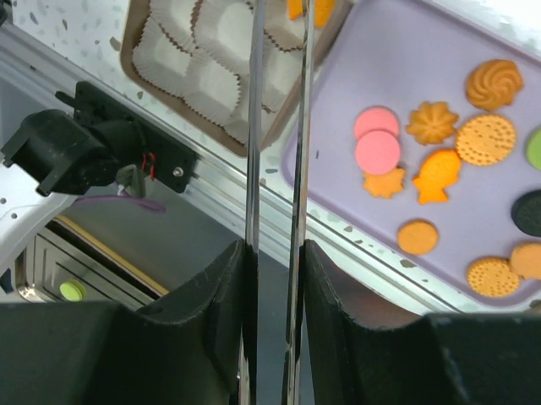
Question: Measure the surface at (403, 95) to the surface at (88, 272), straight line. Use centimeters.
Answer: ~57.2 cm

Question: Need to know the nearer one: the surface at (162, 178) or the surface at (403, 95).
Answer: the surface at (403, 95)

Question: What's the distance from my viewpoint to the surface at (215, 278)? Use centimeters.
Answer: ~9.7 cm

